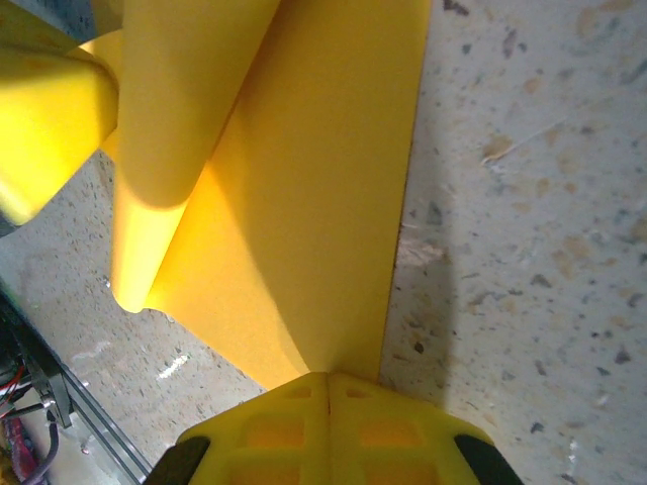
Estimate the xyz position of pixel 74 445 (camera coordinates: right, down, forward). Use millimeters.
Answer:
(-240, 191, 375)

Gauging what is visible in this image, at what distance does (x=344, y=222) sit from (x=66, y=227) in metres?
0.170

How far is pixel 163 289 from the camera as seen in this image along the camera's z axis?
13.2 centimetres

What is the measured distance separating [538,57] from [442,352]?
0.048 m

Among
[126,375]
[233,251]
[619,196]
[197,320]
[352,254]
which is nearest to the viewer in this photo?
[619,196]

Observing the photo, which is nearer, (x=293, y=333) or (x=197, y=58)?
(x=197, y=58)

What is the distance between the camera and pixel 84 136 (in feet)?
0.316

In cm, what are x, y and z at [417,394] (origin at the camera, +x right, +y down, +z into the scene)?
(1.8, 2.9, 7.7)

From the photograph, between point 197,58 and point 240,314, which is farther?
point 240,314

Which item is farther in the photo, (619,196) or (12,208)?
(12,208)

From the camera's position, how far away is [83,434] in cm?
32.7

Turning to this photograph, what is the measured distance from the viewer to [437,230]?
6.3cm

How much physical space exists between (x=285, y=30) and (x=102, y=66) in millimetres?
55

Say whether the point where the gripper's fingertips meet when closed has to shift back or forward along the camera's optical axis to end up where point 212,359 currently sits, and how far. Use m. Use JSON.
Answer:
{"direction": "forward", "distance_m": 0.037}

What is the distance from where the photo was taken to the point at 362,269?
7.5cm

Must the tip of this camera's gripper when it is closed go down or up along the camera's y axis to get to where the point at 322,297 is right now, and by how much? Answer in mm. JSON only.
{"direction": "up", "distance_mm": 24}

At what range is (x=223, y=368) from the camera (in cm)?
12.7

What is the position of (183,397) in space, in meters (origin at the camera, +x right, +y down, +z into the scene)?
(-0.057, 0.061, 0.158)

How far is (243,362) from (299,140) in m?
0.070

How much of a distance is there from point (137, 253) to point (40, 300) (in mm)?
234

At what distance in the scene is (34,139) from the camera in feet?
0.283

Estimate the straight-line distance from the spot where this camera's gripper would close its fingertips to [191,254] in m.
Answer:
0.055

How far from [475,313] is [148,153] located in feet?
0.229

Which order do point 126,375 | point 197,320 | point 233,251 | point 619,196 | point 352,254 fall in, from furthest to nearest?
point 126,375 > point 197,320 > point 233,251 > point 352,254 > point 619,196

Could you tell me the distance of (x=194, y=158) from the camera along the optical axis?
0.272 feet

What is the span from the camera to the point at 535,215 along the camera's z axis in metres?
0.053

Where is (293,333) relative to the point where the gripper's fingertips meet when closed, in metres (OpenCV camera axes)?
(-0.009, -0.014, 0.002)
